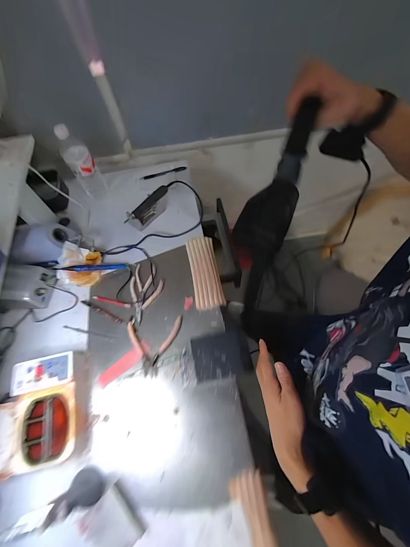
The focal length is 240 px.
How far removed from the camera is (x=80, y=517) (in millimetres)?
425

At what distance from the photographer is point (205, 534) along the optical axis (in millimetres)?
407

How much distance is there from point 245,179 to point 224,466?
44.62 inches

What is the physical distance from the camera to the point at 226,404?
492mm

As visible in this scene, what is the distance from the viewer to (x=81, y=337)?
1.869 feet

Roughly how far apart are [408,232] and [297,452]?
772 millimetres

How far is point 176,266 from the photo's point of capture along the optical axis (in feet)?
2.255

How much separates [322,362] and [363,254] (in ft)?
1.973

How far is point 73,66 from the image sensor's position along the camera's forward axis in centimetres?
97.6

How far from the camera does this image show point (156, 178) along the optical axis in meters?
0.823

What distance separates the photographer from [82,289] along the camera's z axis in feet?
2.063

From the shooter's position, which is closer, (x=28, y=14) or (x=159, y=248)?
(x=159, y=248)

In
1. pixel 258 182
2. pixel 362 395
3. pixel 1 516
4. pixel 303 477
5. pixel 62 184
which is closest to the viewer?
pixel 362 395

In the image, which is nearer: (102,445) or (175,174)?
(102,445)

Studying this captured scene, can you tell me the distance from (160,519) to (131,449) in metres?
0.122

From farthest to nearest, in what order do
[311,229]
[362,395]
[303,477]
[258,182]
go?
[311,229]
[258,182]
[303,477]
[362,395]

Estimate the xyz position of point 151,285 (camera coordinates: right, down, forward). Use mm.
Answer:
(-141, 32, 623)

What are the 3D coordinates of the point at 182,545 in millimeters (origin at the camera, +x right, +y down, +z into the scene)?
(-39, 462, 401)

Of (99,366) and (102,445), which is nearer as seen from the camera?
(102,445)

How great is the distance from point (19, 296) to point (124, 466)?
1.458 feet

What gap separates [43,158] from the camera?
851mm

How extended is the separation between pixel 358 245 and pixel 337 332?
0.543 metres

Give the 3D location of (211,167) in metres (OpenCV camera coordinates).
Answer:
(0.028, -0.475, 1.061)
